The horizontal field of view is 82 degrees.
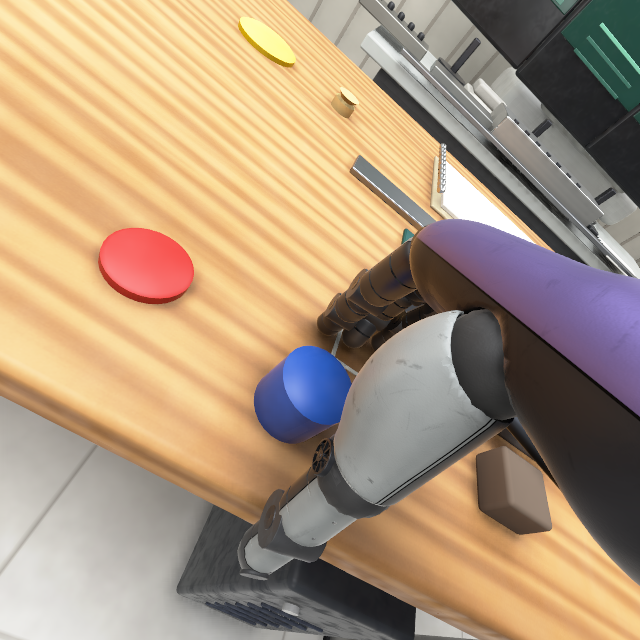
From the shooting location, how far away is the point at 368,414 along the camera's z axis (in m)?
0.139

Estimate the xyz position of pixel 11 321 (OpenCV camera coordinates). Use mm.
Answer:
(-179, 1, 212)

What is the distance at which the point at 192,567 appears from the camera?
774 millimetres

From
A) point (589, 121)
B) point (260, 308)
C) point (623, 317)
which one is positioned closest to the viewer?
point (623, 317)

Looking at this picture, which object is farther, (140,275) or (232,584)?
(232,584)

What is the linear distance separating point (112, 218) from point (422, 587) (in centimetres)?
37.0

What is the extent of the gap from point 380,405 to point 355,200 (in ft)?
1.504

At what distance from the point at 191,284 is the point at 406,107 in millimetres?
1475

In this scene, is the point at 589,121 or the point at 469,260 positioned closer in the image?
the point at 469,260

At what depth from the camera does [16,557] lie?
68.4 cm

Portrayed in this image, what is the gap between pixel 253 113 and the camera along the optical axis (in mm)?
503

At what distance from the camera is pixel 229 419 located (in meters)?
0.256

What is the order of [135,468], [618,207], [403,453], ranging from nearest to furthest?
[403,453], [135,468], [618,207]

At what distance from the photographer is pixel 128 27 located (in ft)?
1.440

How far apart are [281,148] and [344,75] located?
483 mm

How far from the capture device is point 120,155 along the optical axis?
12.84 inches

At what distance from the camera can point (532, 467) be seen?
0.371 m

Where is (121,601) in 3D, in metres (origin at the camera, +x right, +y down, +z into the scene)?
(-0.397, 0.563, 0.733)

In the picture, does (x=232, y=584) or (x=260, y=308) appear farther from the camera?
(x=232, y=584)

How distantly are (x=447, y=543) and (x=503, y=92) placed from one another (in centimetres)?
228.7

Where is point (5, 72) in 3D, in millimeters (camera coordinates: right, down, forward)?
(-259, -204, 302)

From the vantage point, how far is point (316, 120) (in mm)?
614

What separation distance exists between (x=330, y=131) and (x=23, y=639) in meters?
1.027
